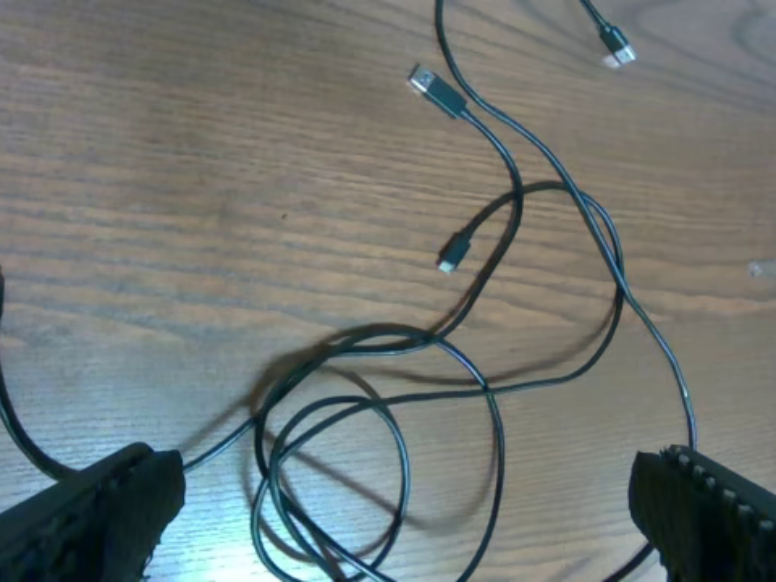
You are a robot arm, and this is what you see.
> Estimate how much forward motion is left before the fingertips come level with the small plug at <455, 251>.
258 mm along the approach axis.
> What is the lateral distance, with direction, from the gripper tips to the small plug at <455, 251>?
Around 30 mm right.
